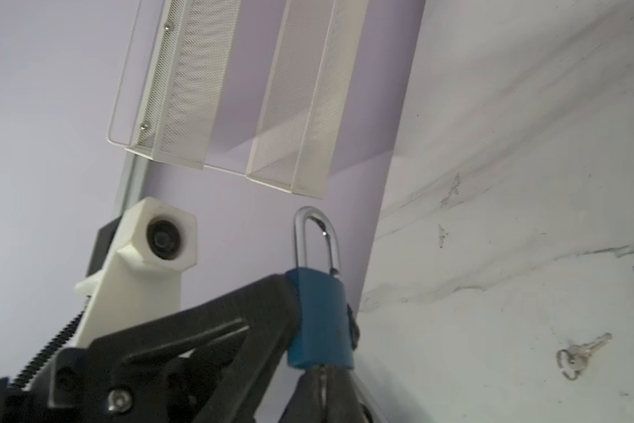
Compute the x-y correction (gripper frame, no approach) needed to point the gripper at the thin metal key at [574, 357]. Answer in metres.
It's 0.20 metres right and 0.16 metres down in the gripper's frame.
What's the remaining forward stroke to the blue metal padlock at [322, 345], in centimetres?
About 1 centimetre.
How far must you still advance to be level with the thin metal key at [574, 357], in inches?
About 5 inches.
